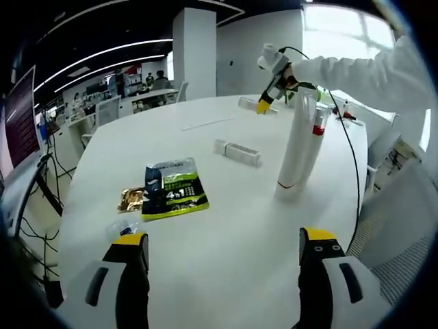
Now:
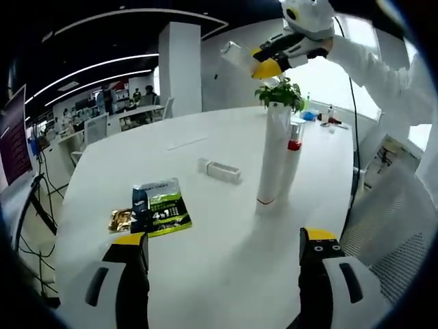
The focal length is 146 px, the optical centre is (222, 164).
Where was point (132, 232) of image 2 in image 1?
[143, 212]
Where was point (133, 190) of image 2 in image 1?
[147, 168]
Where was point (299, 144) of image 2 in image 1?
[322, 130]
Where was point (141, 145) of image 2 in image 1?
[155, 126]
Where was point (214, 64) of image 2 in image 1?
[230, 51]
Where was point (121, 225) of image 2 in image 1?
[132, 205]
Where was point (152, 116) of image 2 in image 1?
[166, 100]
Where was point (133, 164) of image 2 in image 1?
[146, 143]
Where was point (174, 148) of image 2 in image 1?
[190, 129]
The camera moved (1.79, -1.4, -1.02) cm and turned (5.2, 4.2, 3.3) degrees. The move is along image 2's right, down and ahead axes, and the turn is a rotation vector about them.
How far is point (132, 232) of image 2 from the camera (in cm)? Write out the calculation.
Match in image 1: (143, 212)
Lens distortion: too large to triangulate
Depth by eye: about 20.8 cm
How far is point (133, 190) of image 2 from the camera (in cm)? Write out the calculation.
Match in image 1: (147, 168)
Lens distortion: too large to triangulate
Depth by eye: about 30.5 cm
